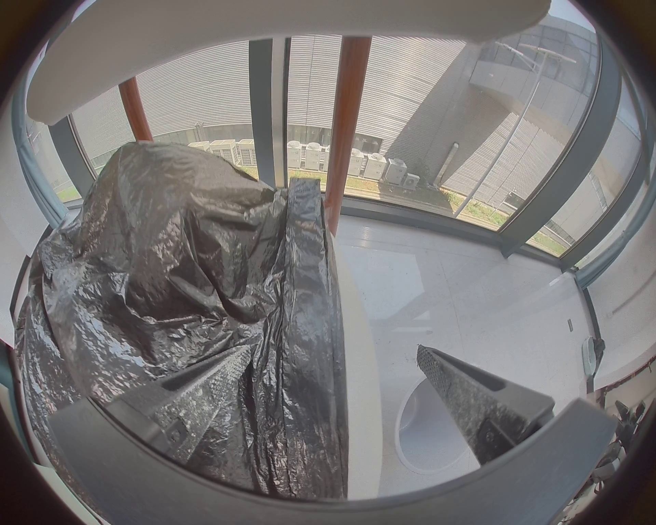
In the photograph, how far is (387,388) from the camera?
1.555ft

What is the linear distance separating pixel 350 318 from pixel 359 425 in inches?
3.22

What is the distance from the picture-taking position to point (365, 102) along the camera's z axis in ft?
1.608

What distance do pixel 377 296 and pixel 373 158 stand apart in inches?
22.34

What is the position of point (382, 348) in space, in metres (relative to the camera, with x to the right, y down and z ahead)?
(0.184, 0.288, 0.553)

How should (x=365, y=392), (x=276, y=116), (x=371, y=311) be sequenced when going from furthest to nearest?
(x=371, y=311) → (x=276, y=116) → (x=365, y=392)

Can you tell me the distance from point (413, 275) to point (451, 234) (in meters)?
0.455

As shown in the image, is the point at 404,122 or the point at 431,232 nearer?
the point at 404,122

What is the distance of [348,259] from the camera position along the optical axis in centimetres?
74.2

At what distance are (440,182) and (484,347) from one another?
79.6 centimetres

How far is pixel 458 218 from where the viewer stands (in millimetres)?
897

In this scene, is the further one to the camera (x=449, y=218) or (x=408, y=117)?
(x=449, y=218)

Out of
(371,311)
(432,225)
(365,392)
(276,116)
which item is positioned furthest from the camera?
(432,225)

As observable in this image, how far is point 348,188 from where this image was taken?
31.49 inches

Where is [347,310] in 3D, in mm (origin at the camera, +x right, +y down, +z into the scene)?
(16, 39, 145)

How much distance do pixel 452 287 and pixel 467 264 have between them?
0.249 m

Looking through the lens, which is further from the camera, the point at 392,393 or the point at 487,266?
the point at 487,266

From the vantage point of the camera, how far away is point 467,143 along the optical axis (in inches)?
21.40

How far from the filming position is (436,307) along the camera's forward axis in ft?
2.217

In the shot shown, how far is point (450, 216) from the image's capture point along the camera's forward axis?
2.882 feet

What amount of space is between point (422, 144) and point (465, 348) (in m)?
0.861

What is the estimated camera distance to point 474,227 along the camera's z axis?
90.6 cm

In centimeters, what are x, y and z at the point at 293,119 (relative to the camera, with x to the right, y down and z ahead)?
(-13.0, -53.7, 54.7)
